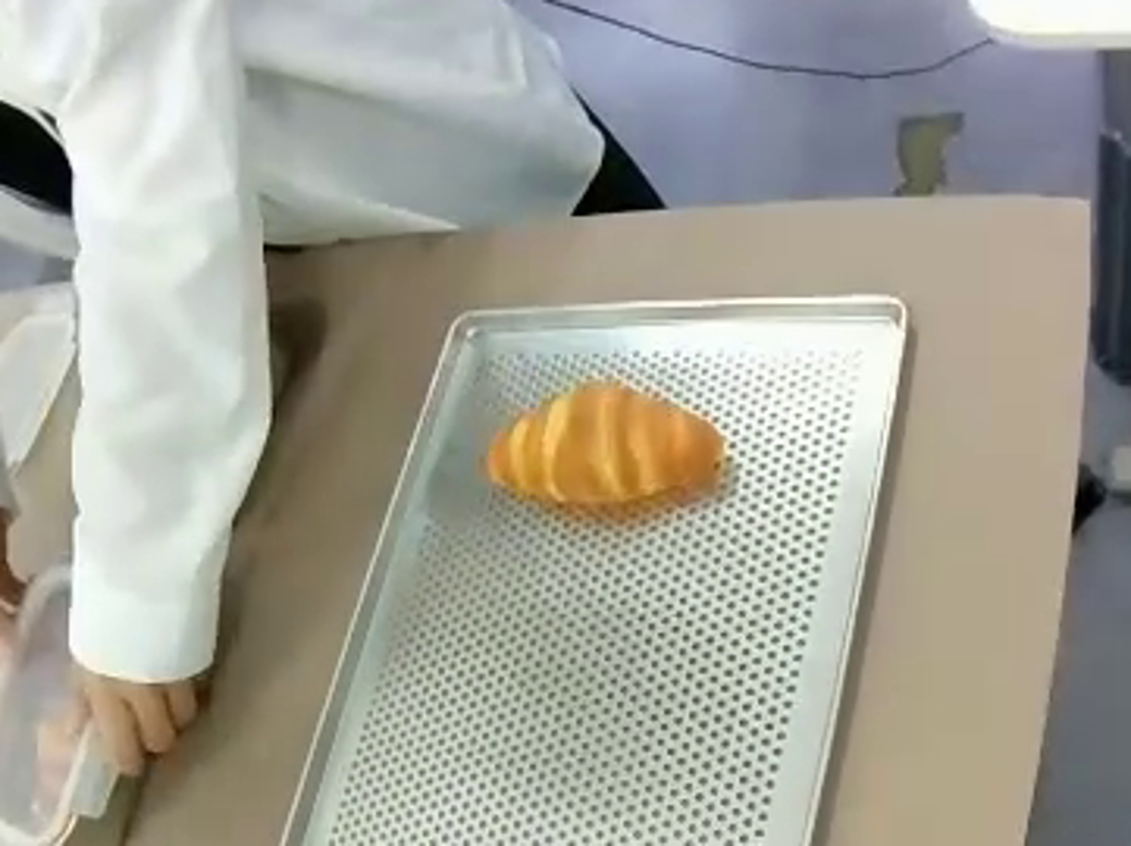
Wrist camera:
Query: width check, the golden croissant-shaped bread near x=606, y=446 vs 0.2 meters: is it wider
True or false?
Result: false
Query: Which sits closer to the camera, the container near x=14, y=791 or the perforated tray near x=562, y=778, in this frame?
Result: the perforated tray
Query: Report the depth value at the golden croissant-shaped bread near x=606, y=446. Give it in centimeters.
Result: 61.0 centimeters
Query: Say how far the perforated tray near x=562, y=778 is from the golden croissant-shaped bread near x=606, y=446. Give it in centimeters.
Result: 17.9 centimeters
